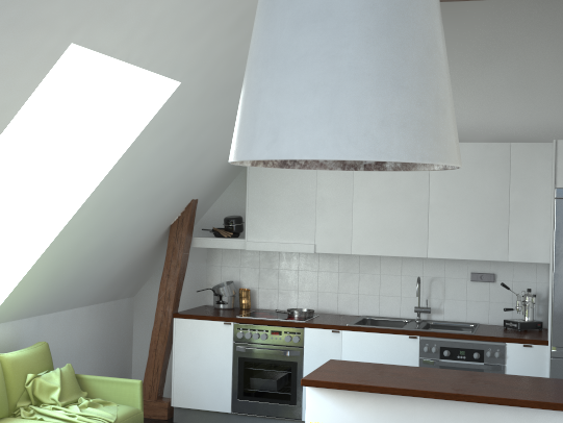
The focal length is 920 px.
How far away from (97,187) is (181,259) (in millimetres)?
1942

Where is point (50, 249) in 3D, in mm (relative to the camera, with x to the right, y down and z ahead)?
(-1545, 255, 6079)

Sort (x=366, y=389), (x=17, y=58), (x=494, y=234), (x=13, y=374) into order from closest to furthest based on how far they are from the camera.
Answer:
1. (x=17, y=58)
2. (x=366, y=389)
3. (x=13, y=374)
4. (x=494, y=234)

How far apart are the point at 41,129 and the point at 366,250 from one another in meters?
2.83

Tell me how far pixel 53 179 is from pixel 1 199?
0.42 metres

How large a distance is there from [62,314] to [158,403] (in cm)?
120

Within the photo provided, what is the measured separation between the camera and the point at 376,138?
2496 millimetres

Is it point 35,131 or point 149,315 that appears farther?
point 149,315

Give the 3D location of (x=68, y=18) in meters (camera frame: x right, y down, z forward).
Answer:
(-0.99, -0.89, 4.20)

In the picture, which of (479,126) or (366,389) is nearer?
(366,389)

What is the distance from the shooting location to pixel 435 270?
7.79 meters

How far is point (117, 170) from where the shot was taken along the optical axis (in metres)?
5.98

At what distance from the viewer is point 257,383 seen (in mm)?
7425

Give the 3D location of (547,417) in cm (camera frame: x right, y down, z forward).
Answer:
(129, 100, 465)

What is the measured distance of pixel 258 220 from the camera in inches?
304

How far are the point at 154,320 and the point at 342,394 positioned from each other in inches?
126

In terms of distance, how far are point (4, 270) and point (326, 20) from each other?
417 cm

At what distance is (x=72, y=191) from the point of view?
19.6 ft

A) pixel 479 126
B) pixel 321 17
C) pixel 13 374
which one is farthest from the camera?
pixel 479 126

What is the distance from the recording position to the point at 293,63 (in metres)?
2.57

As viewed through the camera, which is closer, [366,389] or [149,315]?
[366,389]

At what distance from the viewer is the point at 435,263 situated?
7792 mm

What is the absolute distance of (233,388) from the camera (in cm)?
748
